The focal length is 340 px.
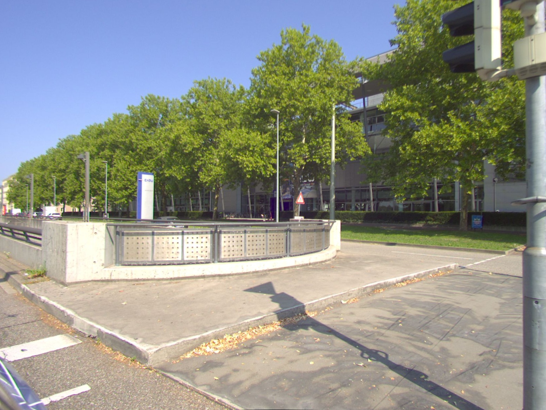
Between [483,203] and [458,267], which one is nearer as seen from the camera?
[458,267]

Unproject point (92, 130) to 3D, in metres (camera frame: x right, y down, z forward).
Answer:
(-37.30, -14.98, 70.93)

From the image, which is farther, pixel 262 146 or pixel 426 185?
pixel 262 146

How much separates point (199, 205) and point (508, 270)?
64297 millimetres

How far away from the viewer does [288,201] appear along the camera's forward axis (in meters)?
59.0

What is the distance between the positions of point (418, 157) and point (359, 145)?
42.7ft

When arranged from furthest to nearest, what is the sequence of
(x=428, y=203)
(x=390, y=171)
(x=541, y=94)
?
(x=428, y=203) → (x=390, y=171) → (x=541, y=94)

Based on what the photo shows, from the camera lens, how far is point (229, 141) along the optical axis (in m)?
27.2

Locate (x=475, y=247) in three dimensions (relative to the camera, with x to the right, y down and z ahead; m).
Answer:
(8.85, 1.82, 14.74)

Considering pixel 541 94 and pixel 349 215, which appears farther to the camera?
pixel 349 215

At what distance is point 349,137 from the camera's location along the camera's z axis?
31210mm

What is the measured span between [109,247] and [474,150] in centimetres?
2219

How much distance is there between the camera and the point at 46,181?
7729 cm

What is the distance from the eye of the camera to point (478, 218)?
911 inches

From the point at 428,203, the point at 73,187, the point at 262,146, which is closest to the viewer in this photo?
the point at 262,146

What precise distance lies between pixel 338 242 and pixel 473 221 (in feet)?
54.3

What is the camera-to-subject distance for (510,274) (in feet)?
27.3

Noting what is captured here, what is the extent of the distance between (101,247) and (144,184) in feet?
125

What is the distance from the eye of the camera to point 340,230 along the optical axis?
453 inches

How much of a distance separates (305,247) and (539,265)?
7617 millimetres

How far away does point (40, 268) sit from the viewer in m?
6.84

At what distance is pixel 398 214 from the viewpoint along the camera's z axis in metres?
32.5

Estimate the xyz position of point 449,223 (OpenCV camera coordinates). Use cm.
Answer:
(1518, 154, 2904)
